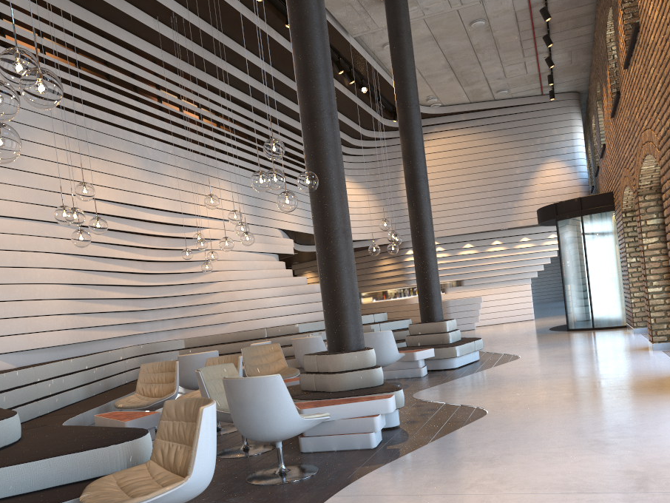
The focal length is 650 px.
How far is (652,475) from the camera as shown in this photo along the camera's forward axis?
11.8ft

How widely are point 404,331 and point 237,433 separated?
5950 millimetres

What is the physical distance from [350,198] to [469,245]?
376cm

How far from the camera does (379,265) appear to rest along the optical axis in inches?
784

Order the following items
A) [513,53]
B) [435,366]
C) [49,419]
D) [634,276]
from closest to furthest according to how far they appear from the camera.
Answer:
1. [49,419]
2. [435,366]
3. [634,276]
4. [513,53]

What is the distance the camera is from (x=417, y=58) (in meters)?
14.4

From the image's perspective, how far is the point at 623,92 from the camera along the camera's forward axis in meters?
9.85

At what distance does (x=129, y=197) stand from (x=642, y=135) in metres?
6.67

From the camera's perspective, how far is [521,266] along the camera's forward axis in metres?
19.7

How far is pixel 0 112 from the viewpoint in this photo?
2733mm

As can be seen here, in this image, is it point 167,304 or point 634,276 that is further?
point 634,276

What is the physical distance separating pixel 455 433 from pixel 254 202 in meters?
8.34

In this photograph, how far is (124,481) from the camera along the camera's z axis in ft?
11.0

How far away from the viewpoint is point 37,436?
4.12 metres

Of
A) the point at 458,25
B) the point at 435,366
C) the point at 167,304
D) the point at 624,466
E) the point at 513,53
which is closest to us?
the point at 624,466

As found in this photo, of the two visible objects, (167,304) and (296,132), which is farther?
(296,132)

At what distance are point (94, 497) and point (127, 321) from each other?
22.1 feet

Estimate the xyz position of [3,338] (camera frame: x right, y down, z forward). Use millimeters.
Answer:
(-3437, 899, 6685)

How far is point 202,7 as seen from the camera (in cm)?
1010

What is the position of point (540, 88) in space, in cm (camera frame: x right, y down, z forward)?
(536, -422, 1765)

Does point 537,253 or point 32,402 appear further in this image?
point 537,253

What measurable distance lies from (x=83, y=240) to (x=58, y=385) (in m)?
2.30

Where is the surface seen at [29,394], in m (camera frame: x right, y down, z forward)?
(-3.11, 1.45, 6.50)
